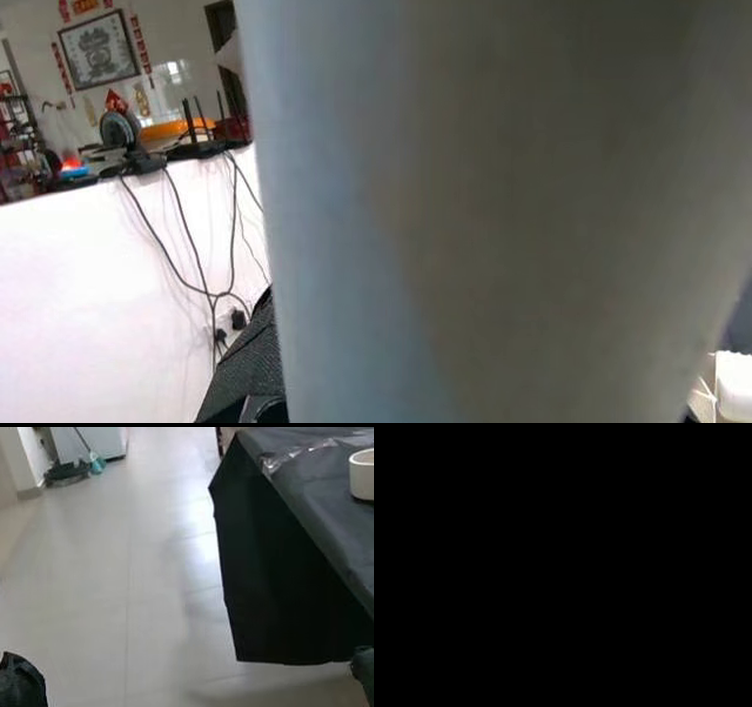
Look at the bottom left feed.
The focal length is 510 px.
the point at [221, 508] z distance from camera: 0.986 m
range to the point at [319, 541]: 0.495 m
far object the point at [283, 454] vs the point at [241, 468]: the point at [241, 468]
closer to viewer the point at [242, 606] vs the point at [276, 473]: the point at [276, 473]
